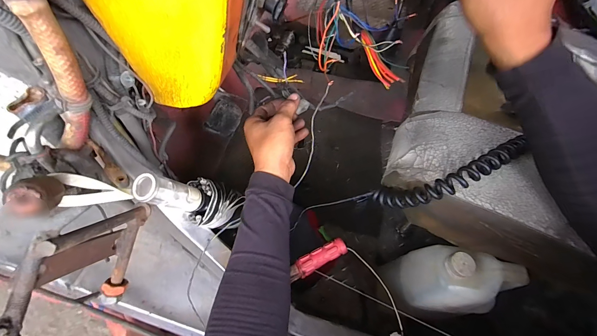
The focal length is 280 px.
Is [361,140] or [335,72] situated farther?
[335,72]

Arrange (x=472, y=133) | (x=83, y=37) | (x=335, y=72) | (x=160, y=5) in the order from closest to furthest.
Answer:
(x=160, y=5) → (x=83, y=37) → (x=472, y=133) → (x=335, y=72)

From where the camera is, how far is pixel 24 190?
0.183 m

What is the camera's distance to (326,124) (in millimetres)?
797

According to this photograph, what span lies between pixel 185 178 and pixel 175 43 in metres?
0.508

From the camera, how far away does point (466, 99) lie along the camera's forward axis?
405 mm

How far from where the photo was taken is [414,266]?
43.3cm

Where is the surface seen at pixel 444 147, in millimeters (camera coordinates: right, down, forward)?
(187, -26, 359)

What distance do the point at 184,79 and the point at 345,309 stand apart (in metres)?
0.502

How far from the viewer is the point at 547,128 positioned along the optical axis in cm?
24.4

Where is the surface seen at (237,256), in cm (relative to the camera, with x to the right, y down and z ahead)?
(-7.0, 10.1, 32.2)

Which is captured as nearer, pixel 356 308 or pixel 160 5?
pixel 160 5

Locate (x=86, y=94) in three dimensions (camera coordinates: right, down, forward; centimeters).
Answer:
(-18.0, -6.2, 23.9)

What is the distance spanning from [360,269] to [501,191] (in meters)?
0.346

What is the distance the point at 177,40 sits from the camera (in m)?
0.236

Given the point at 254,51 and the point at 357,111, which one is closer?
the point at 254,51

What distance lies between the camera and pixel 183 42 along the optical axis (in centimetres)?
23.7

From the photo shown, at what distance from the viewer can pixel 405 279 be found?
0.452 meters

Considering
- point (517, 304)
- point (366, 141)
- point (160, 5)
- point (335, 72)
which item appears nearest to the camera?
point (160, 5)

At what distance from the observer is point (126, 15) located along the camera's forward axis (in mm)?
228

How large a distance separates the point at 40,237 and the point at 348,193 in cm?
59.8

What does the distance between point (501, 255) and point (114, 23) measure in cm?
50.8

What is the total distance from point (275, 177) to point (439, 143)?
0.707 feet
